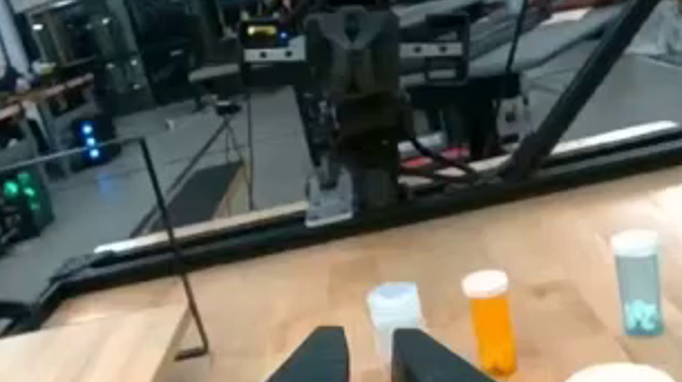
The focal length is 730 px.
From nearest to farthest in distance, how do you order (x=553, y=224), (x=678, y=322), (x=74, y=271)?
1. (x=678, y=322)
2. (x=553, y=224)
3. (x=74, y=271)

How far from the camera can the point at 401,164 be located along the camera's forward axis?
2.653 feet

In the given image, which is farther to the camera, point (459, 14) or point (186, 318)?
point (459, 14)

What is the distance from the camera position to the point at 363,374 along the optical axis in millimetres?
480

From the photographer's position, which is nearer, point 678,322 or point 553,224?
point 678,322

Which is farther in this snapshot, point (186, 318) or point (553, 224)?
point (553, 224)

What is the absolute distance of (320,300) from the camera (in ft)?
2.027

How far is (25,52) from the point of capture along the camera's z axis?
488.6 cm

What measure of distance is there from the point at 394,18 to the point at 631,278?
25.7 cm

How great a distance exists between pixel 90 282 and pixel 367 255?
312 millimetres

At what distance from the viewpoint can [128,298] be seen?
0.731 m

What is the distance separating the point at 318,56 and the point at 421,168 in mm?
275

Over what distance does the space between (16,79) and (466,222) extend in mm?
4862

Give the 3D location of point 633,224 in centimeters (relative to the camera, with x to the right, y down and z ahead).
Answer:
(24.5, 2.9, 62.2)

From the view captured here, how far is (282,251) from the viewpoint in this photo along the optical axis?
0.763 m

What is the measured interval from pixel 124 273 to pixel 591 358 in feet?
1.675

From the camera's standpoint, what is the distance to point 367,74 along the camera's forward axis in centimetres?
55.8

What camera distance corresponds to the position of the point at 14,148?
4.845 meters

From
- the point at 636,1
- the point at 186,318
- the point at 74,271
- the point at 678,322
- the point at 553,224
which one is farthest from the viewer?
the point at 74,271

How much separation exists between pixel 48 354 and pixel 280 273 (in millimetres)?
244

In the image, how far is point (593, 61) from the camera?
0.723m

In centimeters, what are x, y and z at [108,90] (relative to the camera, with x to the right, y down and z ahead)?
(-162.2, -69.5, 499.7)

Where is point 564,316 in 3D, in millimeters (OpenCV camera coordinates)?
(152, 86, 499)
